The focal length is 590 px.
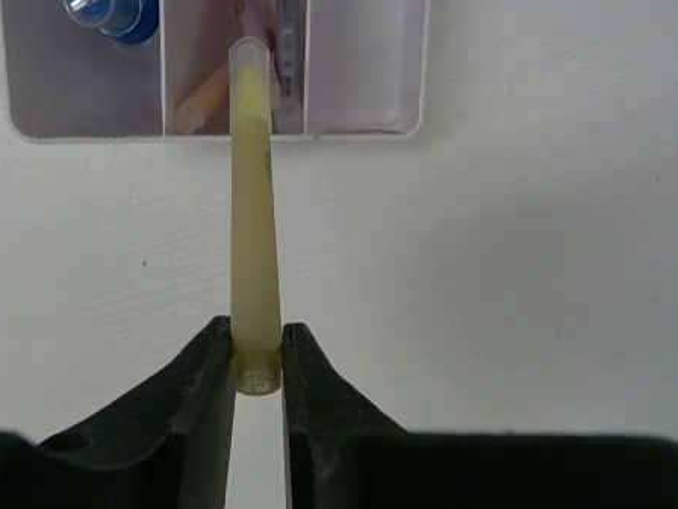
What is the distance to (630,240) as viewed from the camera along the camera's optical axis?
1.107 feet

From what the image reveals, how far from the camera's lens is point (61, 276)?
339 mm

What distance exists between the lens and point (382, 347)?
1.153ft

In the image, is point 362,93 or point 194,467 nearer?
point 194,467

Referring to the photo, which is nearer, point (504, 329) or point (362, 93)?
point (362, 93)

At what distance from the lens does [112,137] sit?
0.20 m

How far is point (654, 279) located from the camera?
343 millimetres

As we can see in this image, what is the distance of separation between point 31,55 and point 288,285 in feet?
0.62

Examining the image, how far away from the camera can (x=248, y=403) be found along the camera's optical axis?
0.36 m

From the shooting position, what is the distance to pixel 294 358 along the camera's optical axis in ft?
0.37

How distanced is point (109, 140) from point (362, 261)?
17.2cm

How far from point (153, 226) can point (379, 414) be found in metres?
0.27

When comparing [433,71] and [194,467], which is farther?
[433,71]

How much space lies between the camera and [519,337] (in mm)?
351

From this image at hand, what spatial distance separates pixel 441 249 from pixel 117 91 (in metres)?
0.20

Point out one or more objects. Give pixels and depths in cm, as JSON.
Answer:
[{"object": "yellow-green stick", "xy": [256, 211], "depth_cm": 14.7}, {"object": "translucent white box", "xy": [371, 43], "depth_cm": 30.9}, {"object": "blue cap", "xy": [112, 5], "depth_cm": 18.2}]

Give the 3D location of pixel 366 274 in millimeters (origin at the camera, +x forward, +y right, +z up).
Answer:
(341, 15, -12)

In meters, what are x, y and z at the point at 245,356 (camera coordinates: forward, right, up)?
(0.125, -0.020, -0.022)
